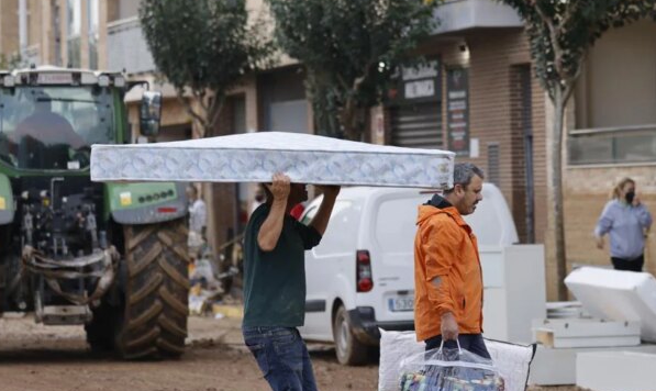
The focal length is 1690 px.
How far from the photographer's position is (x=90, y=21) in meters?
41.0

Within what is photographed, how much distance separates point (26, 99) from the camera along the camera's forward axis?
17.9 meters

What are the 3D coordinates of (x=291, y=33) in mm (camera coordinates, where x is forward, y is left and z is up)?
(24509, 527, 2353)

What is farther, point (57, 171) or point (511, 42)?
point (511, 42)

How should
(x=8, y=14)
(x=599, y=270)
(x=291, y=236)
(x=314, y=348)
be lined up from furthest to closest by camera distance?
(x=8, y=14) → (x=314, y=348) → (x=599, y=270) → (x=291, y=236)

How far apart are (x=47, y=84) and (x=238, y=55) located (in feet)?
39.9

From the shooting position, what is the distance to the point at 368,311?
655 inches

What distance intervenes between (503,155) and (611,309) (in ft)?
31.6

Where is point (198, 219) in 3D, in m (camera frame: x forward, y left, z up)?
(30.22, 2.32, -0.42)

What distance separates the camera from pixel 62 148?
17.7 metres

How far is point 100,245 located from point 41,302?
876 millimetres

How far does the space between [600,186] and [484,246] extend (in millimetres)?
7201

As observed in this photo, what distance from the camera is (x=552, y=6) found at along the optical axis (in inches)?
784

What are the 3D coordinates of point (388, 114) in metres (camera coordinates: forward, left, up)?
(28.58, -1.02, 1.37)

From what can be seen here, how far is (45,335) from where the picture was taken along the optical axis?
74.2ft

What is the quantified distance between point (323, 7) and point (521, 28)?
2.90 meters

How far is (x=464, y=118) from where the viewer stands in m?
26.2

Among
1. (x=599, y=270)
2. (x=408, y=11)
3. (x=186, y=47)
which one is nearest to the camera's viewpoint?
(x=599, y=270)

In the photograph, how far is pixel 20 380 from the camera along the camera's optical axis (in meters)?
15.7

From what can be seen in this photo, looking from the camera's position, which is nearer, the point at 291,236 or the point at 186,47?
the point at 291,236

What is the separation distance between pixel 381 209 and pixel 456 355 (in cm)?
756

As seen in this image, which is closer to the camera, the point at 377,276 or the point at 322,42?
the point at 377,276

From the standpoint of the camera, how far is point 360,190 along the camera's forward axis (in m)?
17.3
